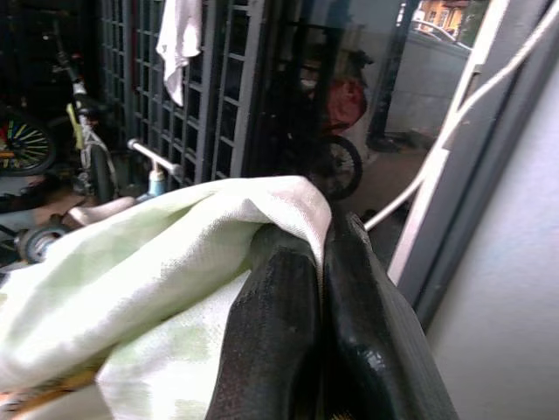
Prompt: What's the straight distance from the spot at pixel (500, 141) over to the spot at pixel (228, 13) in meters? Reply in plain English.
Response: Looks like 0.845m.

Prompt: Camera-to-spot at pixel (500, 141) range in meters? Reply in plain English.
Response: Maybe 0.561m.

Prompt: Which object, the spot at pixel (484, 248) or the spot at pixel (208, 371), has more distance to the camera? Reply in plain English.
Response: The spot at pixel (484, 248), I'd say.

Prompt: How far away does the spot at pixel (480, 266) sit from the point where this was shot in meters? Reply in plain English.
Response: I'd say 0.649m.

Prompt: camera to the spot at pixel (182, 58) distance pls
(Unit: meters) Reply in plain English.
Response: Roughly 1.253m from the viewpoint.

